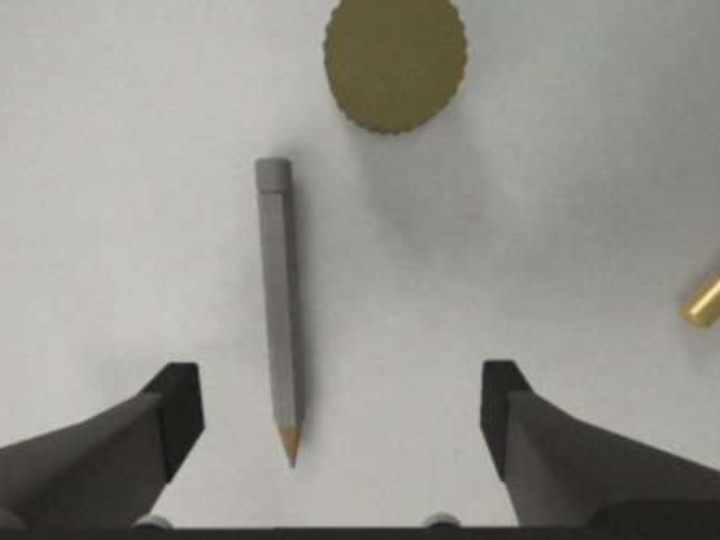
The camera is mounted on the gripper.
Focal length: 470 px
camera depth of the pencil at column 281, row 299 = 0.13 meters.
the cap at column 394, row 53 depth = 0.11 meters.
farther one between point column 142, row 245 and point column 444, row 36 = Point column 142, row 245.
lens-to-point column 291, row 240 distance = 0.13 meters.
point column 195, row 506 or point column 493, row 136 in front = Point column 493, row 136.
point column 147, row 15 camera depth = 0.12 meters.
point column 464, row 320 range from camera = 0.14 meters.
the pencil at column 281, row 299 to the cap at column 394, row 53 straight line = 0.07 meters.
